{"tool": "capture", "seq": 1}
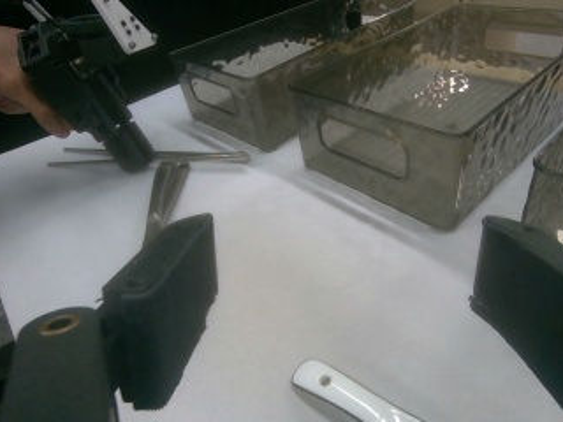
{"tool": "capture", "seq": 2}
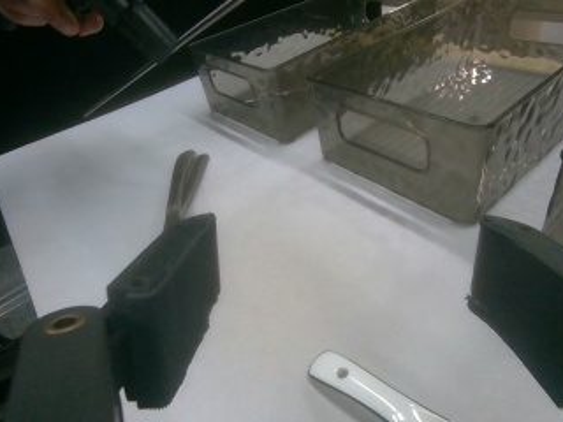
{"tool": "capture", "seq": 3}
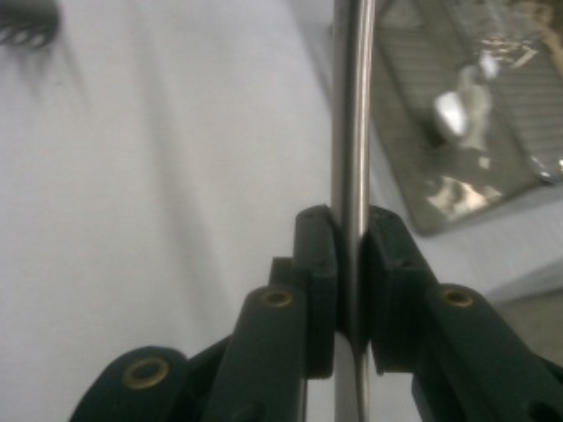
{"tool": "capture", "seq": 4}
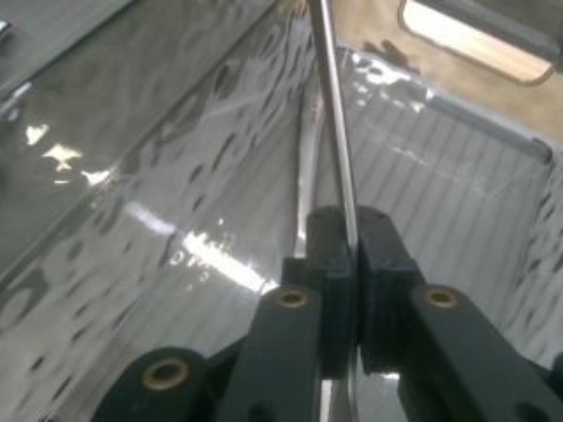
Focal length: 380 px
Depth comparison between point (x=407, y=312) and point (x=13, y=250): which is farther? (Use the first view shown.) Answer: point (x=13, y=250)
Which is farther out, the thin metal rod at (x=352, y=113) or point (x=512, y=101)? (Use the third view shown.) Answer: point (x=512, y=101)
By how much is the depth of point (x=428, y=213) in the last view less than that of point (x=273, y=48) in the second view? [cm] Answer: 30.1
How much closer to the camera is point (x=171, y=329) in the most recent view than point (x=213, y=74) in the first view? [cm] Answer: 20.4
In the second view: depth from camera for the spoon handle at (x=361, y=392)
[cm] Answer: 17.5
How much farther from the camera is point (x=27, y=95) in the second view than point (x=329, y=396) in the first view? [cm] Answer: 69.6
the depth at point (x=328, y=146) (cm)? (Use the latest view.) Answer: 21.0
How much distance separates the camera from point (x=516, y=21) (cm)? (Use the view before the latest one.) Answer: 30.3
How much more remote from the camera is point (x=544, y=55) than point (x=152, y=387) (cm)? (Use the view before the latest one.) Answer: 28.7
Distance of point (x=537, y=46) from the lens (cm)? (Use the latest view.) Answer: 17.9
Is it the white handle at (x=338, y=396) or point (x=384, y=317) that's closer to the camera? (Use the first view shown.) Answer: white handle at (x=338, y=396)
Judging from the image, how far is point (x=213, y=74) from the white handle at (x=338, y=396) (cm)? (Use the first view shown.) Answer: 30.5
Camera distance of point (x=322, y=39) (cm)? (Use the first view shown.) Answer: 56.4
